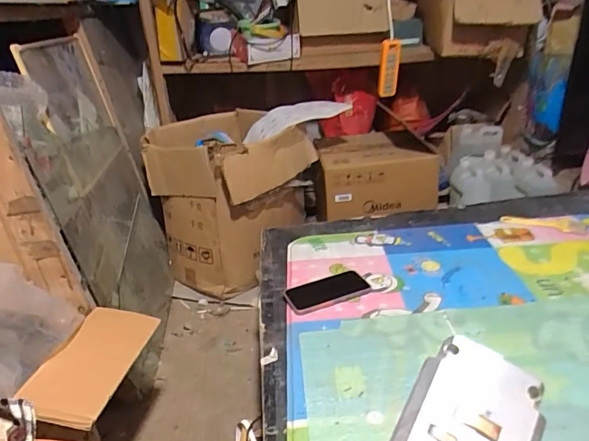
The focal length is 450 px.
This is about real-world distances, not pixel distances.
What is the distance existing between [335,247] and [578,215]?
56.1 centimetres

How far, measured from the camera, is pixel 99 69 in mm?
1257

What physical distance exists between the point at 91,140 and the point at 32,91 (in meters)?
0.239

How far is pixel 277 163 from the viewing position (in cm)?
122.3

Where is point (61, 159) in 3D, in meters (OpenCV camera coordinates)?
(-0.465, -0.122, 0.900)

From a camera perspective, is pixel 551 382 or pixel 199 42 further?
pixel 199 42

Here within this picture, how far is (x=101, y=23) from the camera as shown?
1318 mm

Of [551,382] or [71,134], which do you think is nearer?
[551,382]

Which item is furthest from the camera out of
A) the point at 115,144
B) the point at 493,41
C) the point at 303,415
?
the point at 493,41

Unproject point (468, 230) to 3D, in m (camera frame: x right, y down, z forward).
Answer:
(0.394, 0.023, 1.018)

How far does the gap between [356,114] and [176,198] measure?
2.532 feet

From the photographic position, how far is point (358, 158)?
1.398 m

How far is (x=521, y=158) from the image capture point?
5.288 ft

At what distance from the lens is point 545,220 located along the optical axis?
1017 millimetres

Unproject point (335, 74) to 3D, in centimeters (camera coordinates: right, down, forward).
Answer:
(14.3, -50.8, 156.6)

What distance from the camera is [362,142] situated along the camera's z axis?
1.535 meters

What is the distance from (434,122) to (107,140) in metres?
1.243

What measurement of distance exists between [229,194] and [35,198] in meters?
0.482

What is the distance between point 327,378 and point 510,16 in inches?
48.00

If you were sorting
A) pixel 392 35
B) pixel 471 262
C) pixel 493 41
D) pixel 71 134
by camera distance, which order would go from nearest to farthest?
pixel 471 262, pixel 71 134, pixel 493 41, pixel 392 35

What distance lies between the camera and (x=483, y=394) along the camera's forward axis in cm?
26.1

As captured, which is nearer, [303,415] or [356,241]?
[303,415]

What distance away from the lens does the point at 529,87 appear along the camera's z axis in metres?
1.597
